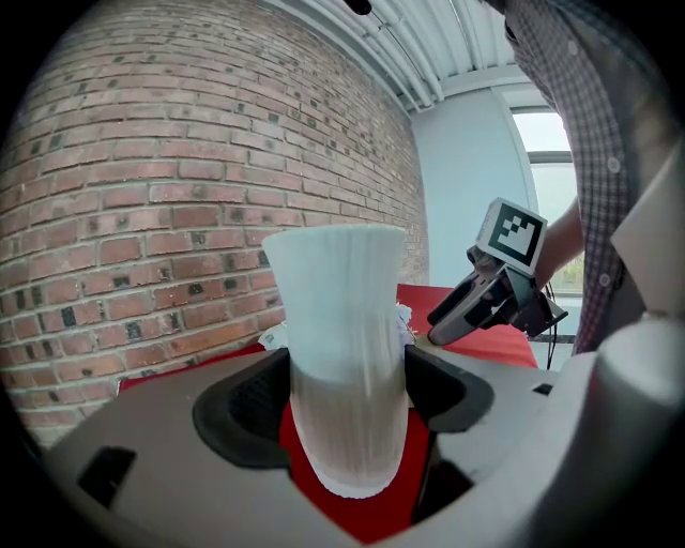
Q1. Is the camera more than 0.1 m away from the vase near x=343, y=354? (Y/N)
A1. N.

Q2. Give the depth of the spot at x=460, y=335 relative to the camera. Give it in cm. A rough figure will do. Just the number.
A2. 16

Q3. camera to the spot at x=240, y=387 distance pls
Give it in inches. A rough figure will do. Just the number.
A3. 2

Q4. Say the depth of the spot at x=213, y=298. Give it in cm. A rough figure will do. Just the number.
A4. 33

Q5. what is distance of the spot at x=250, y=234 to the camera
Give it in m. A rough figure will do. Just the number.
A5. 0.39

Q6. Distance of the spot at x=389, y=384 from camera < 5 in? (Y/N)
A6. Y.

